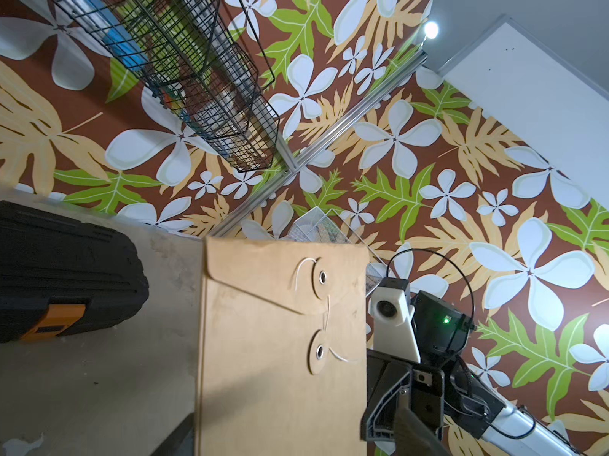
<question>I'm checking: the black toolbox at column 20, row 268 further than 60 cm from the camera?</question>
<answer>no</answer>
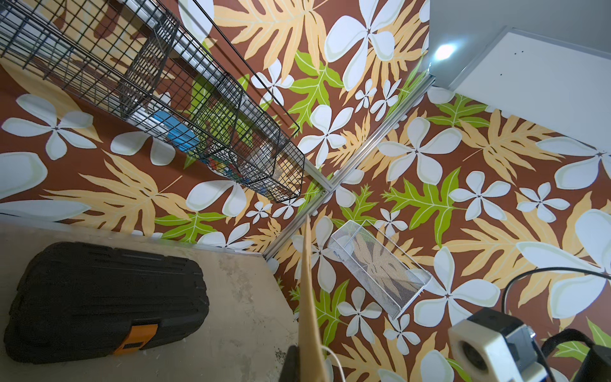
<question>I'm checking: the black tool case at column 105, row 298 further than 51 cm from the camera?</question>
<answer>no</answer>
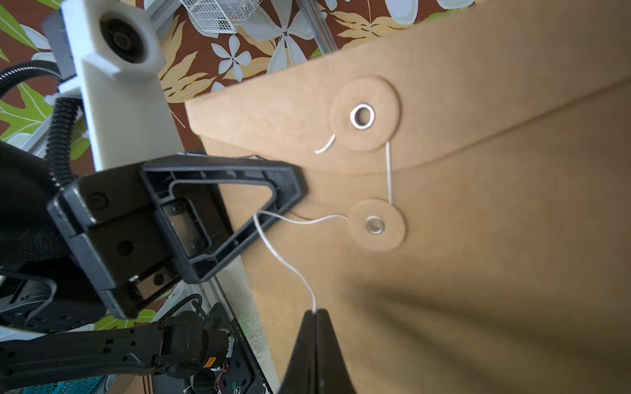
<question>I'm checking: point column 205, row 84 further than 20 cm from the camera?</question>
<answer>yes</answer>
